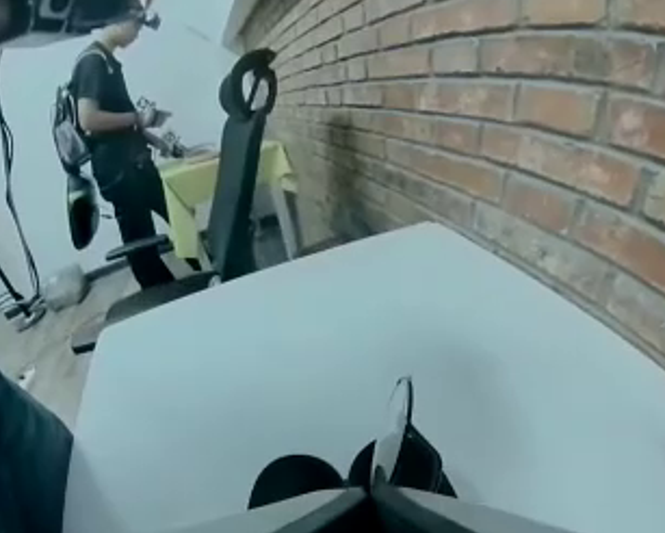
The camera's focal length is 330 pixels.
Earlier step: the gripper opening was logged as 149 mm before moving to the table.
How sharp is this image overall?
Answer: Soft and slightly blurry
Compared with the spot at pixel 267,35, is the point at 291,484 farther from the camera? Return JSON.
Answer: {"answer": false}
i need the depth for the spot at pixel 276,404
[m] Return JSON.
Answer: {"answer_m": 0.29}
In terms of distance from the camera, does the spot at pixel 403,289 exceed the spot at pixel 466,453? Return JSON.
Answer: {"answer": true}
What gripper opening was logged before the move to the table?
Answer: The logged gripper opening was 149 mm.
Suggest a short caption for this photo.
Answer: Gripper view over a white table by a brick wall
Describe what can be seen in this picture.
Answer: A white tabletop with dark rounded objects near the gripper sits beside a brick wall, while a person wearing a backpack stands by a table with a yellow cover in the background.
